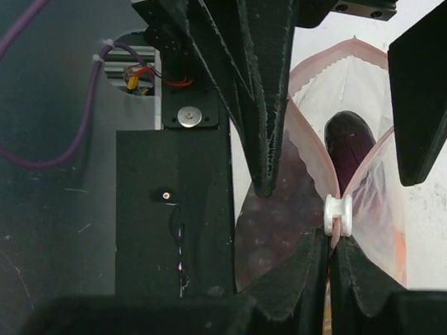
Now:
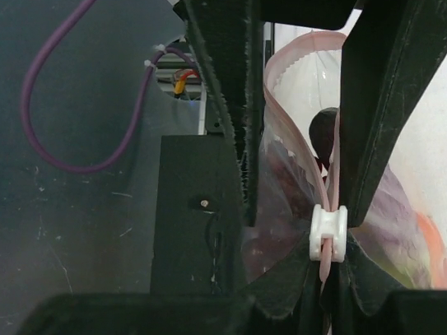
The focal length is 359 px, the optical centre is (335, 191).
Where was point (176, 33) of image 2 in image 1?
[125, 28]
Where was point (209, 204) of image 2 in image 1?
[171, 196]
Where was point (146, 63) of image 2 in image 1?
[95, 58]
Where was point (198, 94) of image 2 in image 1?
[151, 89]
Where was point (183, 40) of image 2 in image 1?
[131, 35]
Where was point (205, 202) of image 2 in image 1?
[167, 195]
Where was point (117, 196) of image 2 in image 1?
[71, 192]
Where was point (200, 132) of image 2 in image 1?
[157, 126]
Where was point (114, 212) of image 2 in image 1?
[69, 209]
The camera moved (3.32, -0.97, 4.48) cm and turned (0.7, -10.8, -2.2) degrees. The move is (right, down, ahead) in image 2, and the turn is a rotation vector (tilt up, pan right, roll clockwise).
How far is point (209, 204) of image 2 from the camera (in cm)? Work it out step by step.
Match in image 1: (171, 196)
Lens distortion: small
Corrected for the turn = (171, 196) rotated by (-0.7, 10.8, 2.2) degrees = (247, 195)
Parallax in x = 247 − 209 = 38 px
Pixels from centre = 247 − 335 = -88 px
Depth = (focal length × move right − pixels from centre × move ahead) ÷ parallax = (359 × 3.32 − (-88) × 4.48) ÷ 38 = (1191.88 − (-394.24)) ÷ 38 = 1586.12 ÷ 38 = 41.7 cm
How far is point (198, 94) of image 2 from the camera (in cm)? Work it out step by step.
Match in image 1: (151, 89)
Lens distortion: small
Corrected for the turn = (151, 89) rotated by (-0.7, 10.8, 2.2) degrees = (234, 96)
Parallax in x = 234 − 198 = 36 px
Pixels from centre = 234 − 335 = -101 px
Depth = (focal length × move right − pixels from centre × move ahead) ÷ parallax = (359 × 3.32 − (-101) × 4.48) ÷ 36 = (1191.88 − (-452.48)) ÷ 36 = 1644.36 ÷ 36 = 45.7 cm
